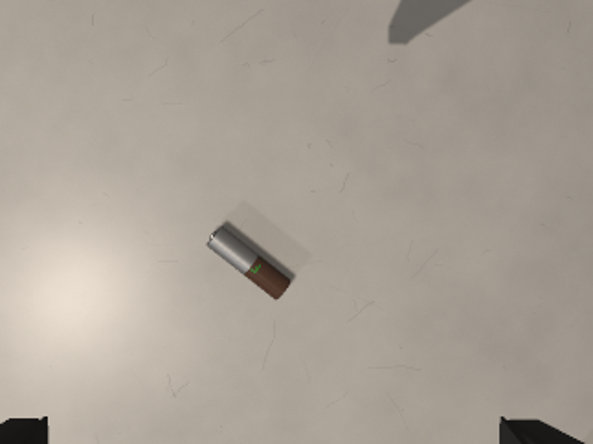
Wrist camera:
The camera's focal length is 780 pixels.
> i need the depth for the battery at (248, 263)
around 16.8 inches
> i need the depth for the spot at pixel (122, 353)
around 17.4 inches
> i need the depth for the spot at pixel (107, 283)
around 17.2 inches
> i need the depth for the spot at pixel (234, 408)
around 17.7 inches
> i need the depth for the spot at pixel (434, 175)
around 17.4 inches
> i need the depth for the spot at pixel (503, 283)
around 17.8 inches
